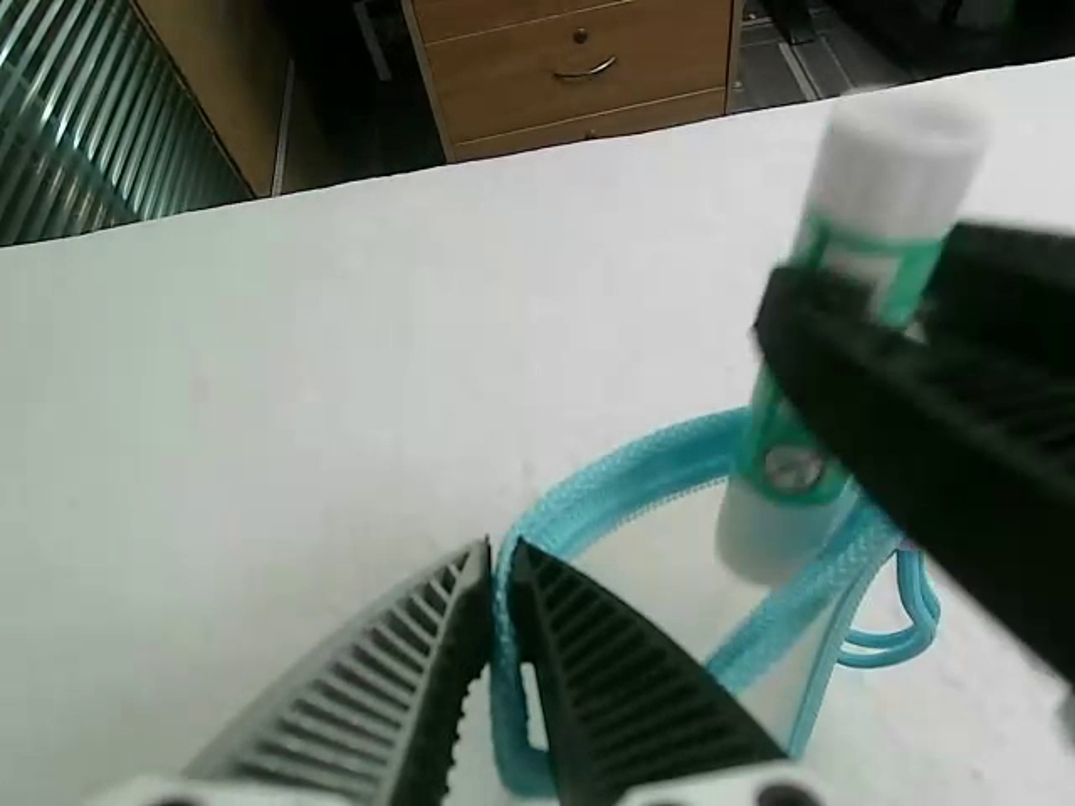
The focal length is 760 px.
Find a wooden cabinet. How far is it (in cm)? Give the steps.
Location: (571, 57)
Edges: (425, 81), (731, 81)
Apparent size = 731 − 425 = 306 px
Real size ≈ 49.4 cm
Distance from the camera = focal length × real size / apparent size = 760 × 49.4 / 306 = 122.7 cm
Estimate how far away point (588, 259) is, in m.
0.411
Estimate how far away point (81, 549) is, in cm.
35.7
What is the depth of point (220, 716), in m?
0.311
